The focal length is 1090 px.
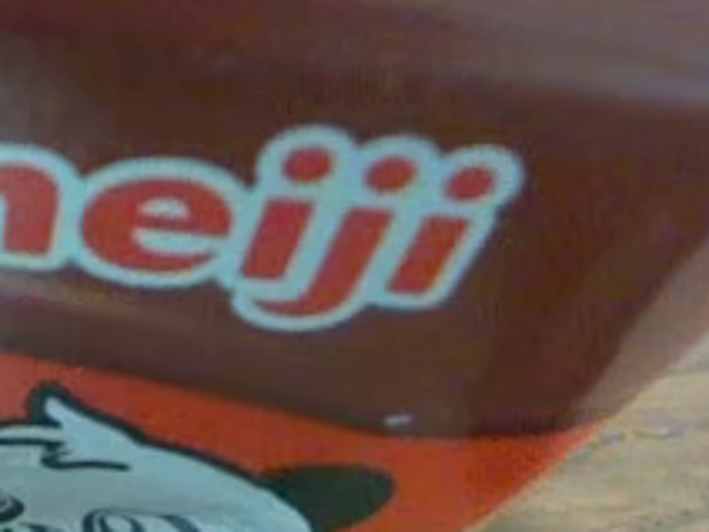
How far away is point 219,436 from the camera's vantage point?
0.051 metres

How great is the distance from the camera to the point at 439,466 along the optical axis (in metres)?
0.056

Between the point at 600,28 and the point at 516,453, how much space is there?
0.024 meters

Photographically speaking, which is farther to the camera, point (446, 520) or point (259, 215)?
point (446, 520)

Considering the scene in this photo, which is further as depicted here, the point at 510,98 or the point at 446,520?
the point at 446,520

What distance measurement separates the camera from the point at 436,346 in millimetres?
47

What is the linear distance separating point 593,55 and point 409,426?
0.79 inches

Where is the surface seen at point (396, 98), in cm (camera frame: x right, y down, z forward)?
(0.1, -0.6, 3.8)

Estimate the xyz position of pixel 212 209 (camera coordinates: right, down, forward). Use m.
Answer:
(-0.005, -0.002, 0.040)

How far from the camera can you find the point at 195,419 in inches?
1.97

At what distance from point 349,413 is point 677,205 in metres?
0.016

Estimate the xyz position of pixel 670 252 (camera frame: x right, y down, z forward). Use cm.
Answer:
(1.2, 0.0, 4.6)

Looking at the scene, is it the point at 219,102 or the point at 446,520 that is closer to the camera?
the point at 219,102

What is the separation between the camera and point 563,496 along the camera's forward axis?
0.205m

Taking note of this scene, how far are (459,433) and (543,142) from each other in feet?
0.059

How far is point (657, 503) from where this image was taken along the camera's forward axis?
8.31 inches

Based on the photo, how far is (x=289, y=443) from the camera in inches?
2.06

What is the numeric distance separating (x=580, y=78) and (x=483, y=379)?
0.051 feet

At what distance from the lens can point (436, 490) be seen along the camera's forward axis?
58mm

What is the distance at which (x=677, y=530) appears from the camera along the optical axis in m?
0.209
